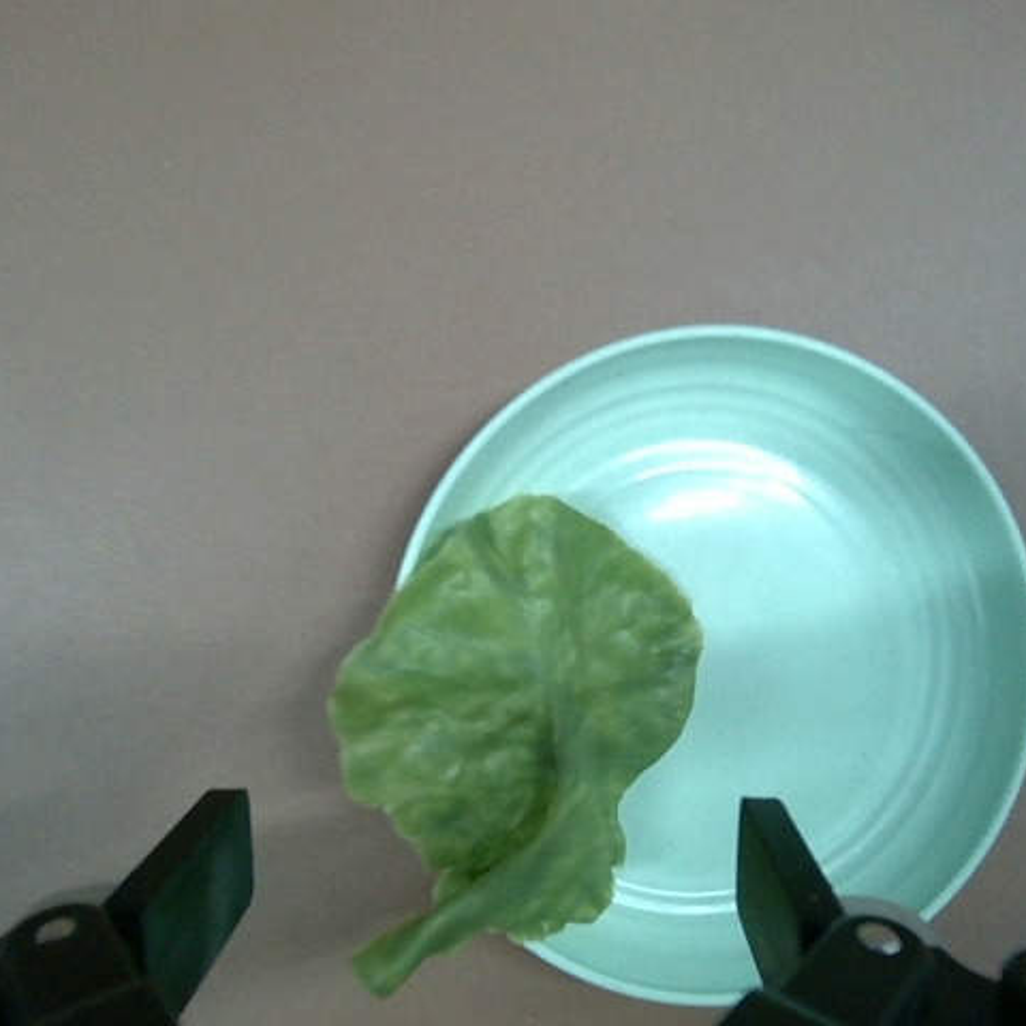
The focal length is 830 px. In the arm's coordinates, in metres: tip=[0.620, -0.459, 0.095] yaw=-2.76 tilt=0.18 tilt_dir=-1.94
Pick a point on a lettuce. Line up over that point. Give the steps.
Lettuce: pixel (520, 682)
Where the gripper would land: (483, 764)
Offset right in the image ≈ 0.011 m
Offset up in the image ≈ 0.020 m
Image right, in the arm's axes = (cos(yaw), sin(yaw)) = (cos(-2.76), sin(-2.76)) = (-0.928, -0.372)
Image up, in the arm's axes = (-sin(yaw), cos(yaw)) = (0.372, -0.928)
Move = offset right · image right + offset up · image up = 0.011 · (-0.928, -0.372) + 0.020 · (0.372, -0.928) = (-0.003, -0.023) m
Goal = tip + move = (0.620, -0.459) + (-0.003, -0.023) = (0.617, -0.482) m
Length of the move = √((-0.003)² + (-0.023)²) = 0.023 m
Lined up already (within 0.02 m)? 0.023 ≥ 0.02, so no
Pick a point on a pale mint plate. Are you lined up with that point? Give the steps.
Pale mint plate: pixel (836, 535)
Where the gripper would land: (483, 764)
Offset right in the image ≈ 0.117 m
Offset up in the image ≈ 0.061 m
Image right, in the arm's axes = (cos(yaw), sin(yaw)) = (cos(-2.76), sin(-2.76)) = (-0.928, -0.372)
Image up, in the arm's axes = (-sin(yaw), cos(yaw)) = (0.372, -0.928)
Move = offset right · image right + offset up · image up = 0.117 · (-0.928, -0.372) + 0.061 · (0.372, -0.928) = (-0.086, -0.100) m
Goal = tip + move = (0.620, -0.459) + (-0.086, -0.100) = (0.534, -0.559) m
Length of the move = √((-0.086)² + (-0.100)²) = 0.132 m
Lined up (within 0.02 m)? 0.132 ≥ 0.02, so no
